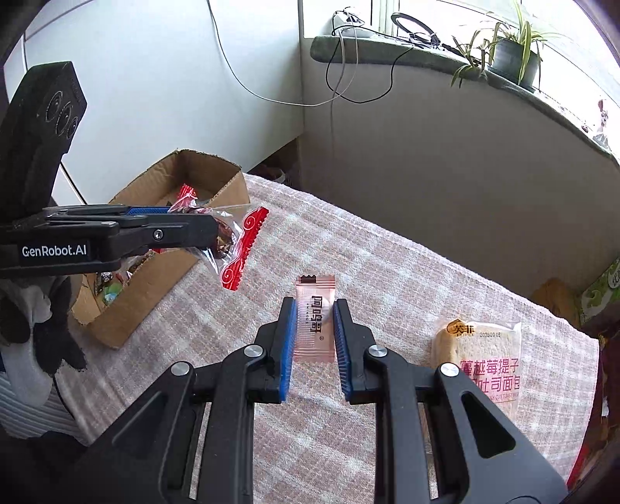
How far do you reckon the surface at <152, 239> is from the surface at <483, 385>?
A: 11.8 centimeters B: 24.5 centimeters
B

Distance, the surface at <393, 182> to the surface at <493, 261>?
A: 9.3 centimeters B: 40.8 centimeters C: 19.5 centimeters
B

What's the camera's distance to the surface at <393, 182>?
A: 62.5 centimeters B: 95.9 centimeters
A

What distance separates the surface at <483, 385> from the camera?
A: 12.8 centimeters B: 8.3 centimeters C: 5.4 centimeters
A

